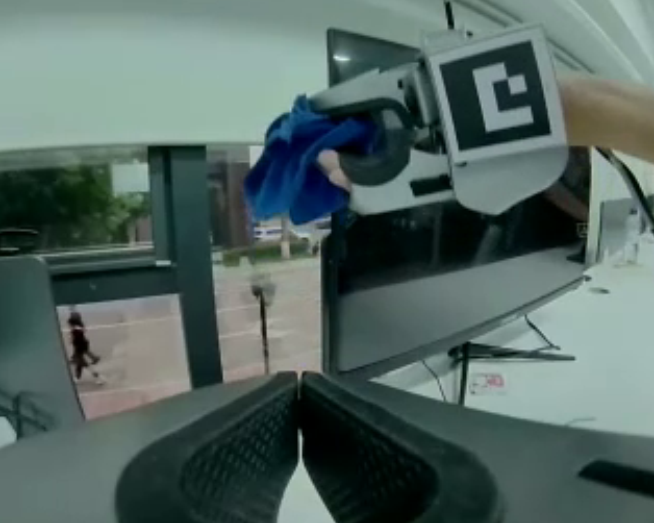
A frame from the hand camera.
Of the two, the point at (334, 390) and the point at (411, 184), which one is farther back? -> the point at (411, 184)
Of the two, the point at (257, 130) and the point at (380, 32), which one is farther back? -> the point at (380, 32)
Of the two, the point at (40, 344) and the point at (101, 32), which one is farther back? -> the point at (101, 32)
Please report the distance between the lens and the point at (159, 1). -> 48.8 cm
